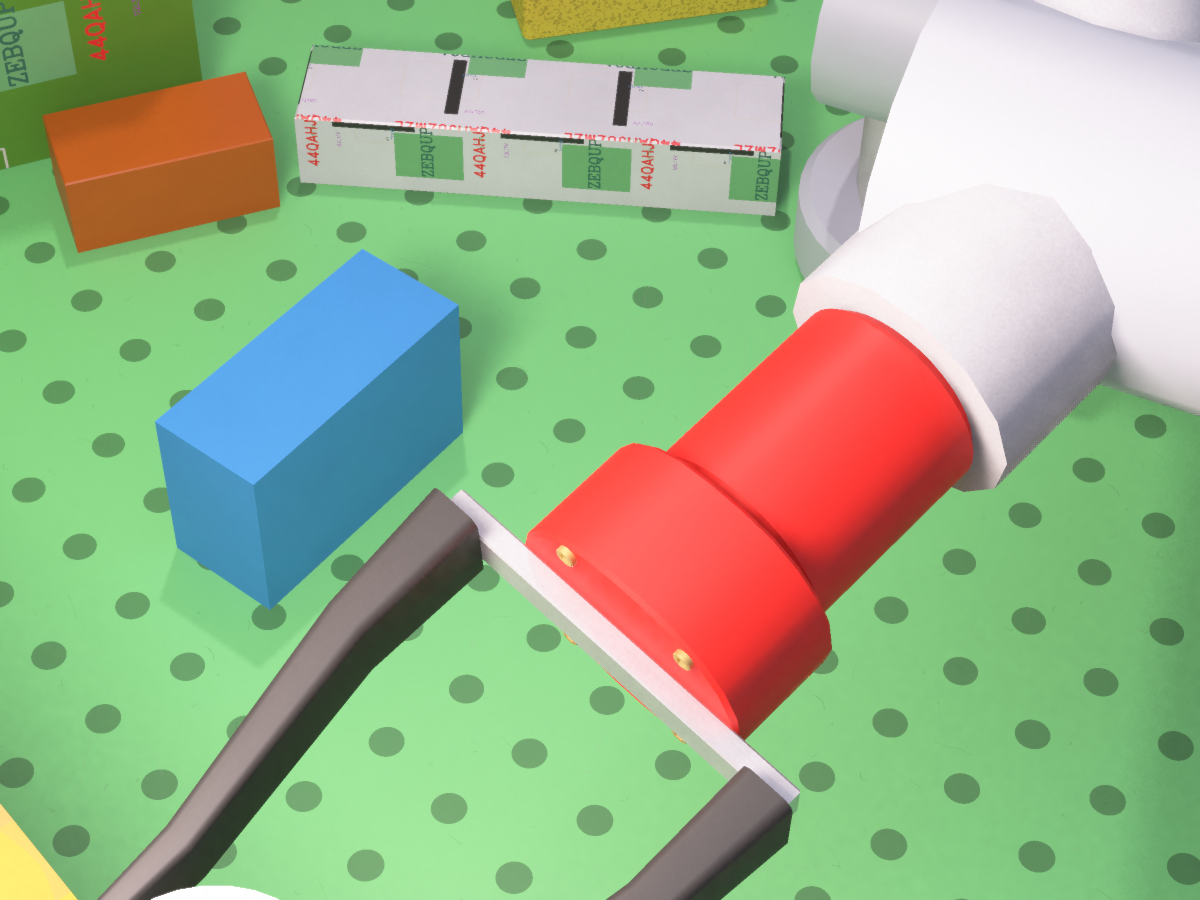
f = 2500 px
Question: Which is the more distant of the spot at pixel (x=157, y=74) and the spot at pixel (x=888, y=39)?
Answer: For the spot at pixel (x=157, y=74) versus the spot at pixel (x=888, y=39), the deeper object is the spot at pixel (x=157, y=74).

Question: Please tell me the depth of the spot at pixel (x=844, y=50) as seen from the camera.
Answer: The spot at pixel (x=844, y=50) appears at a camera distance of 913 millimetres.

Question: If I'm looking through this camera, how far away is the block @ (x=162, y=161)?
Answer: By my estimate, the block @ (x=162, y=161) is 997 millimetres from the camera.

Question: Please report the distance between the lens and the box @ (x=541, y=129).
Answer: The box @ (x=541, y=129) has a depth from the camera of 1016 millimetres.

